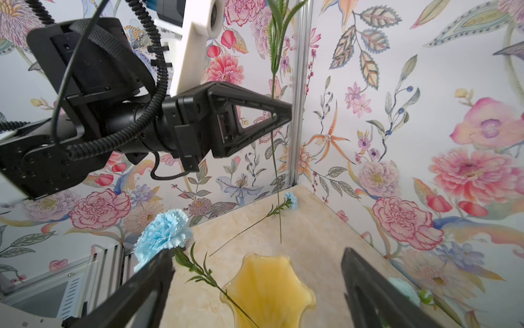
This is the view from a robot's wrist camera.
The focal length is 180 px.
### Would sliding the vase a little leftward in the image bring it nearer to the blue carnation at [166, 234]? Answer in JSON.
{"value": "yes"}

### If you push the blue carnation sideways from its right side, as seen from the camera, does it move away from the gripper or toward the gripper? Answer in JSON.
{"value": "away from the gripper"}

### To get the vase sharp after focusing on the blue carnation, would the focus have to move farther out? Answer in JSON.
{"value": "yes"}

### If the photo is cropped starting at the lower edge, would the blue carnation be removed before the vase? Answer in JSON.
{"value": "no"}

